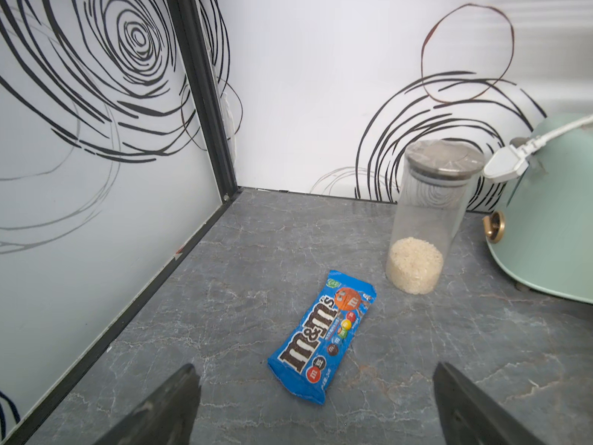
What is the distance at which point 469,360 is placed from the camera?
229 mm

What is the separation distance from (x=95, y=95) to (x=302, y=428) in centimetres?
39.4

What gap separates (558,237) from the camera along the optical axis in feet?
0.75

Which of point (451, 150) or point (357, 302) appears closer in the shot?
point (451, 150)

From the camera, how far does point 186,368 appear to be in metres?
0.09

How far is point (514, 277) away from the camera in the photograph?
0.893 ft

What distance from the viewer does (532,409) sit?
19.5 centimetres

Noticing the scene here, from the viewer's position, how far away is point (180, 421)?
84 millimetres

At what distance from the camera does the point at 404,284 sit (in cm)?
28.7

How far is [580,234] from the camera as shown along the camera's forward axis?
21.7 centimetres

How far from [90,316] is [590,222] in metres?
0.54

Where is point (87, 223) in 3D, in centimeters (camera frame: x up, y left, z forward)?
(-0.1, 24.2, 31.4)

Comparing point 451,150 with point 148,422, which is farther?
point 451,150

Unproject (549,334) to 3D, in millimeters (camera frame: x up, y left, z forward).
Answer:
(-108, -262, 240)

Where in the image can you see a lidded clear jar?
(421, 231)

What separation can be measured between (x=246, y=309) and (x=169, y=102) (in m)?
0.33

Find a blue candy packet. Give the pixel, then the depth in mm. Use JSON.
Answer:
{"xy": [322, 337], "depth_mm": 251}

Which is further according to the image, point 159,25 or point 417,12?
point 159,25

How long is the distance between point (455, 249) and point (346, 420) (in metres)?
0.26
